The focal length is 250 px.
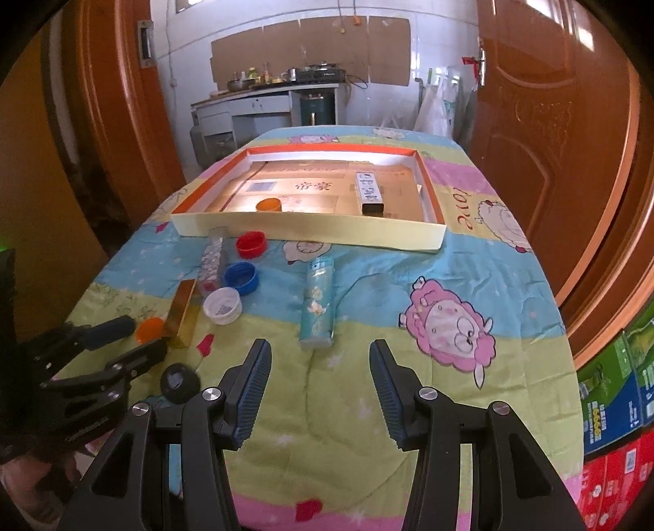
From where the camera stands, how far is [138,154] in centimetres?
27.8

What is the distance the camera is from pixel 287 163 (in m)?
0.402

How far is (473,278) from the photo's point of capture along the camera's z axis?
0.201 metres

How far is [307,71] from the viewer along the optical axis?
1.278 m

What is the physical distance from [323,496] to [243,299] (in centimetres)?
15.8

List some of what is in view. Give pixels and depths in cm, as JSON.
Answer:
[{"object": "teal box", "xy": [318, 304], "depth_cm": 17.9}, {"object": "white-and-black box", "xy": [369, 192], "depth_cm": 28.2}]

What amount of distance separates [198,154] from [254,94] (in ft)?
3.219

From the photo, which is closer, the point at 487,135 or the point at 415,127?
the point at 487,135

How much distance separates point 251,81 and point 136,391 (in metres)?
2.096

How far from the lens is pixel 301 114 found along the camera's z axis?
1.578 meters

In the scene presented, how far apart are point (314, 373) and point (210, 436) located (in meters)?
0.104

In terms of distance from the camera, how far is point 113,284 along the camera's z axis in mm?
221

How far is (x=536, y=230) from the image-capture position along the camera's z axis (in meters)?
0.483

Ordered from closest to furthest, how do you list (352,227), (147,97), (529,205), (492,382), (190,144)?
(492,382) < (352,227) < (147,97) < (529,205) < (190,144)

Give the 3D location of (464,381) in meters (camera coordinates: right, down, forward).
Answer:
(0.095, 0.068, 0.139)

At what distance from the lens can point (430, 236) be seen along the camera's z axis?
0.212 m

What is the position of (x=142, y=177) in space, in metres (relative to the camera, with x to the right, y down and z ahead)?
(-0.286, -0.163, 0.301)
